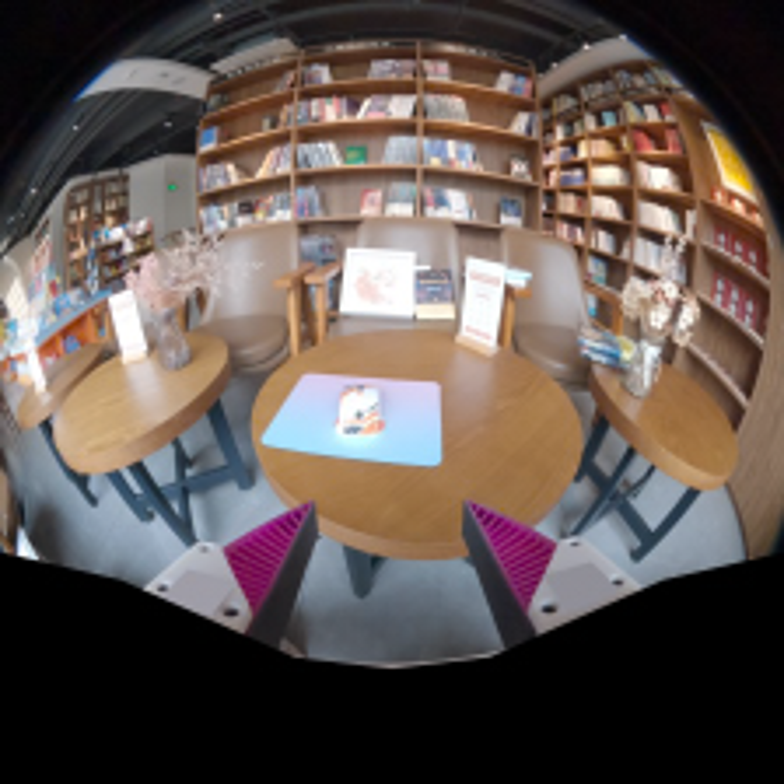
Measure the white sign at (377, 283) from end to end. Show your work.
Physical size ≈ 26.4 cm
Edges: (344, 283), (411, 283)
Size in pixels = 411 − 344 = 67 px
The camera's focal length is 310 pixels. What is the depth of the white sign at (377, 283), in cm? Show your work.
Distance = focal length × physical size / size in pixels = 310 × 26.4 / 67 = 122.1 cm
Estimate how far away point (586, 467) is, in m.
0.921
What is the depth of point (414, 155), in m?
1.557
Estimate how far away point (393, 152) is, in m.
1.551
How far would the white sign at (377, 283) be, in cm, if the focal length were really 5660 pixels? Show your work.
Distance = focal length × physical size / size in pixels = 5660 × 26.4 / 67 = 2230.2 cm
